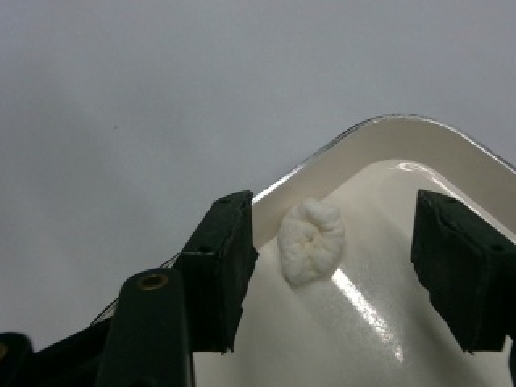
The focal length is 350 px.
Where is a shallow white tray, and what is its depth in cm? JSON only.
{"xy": [349, 329], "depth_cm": 10.9}
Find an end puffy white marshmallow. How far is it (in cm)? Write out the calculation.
Pixel: (312, 237)
Edge pixels: (300, 204), (321, 275)
Span in pixels = √((321 − 300)² + (275 − 204)²) = 74 px
Actual span ≈ 2.4 cm
Distance = focal length × actual span / span in pixels = 350 × 2.4 / 74 = 11.4 cm
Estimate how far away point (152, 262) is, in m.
0.13
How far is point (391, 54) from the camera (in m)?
0.17
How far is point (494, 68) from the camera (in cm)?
15.9
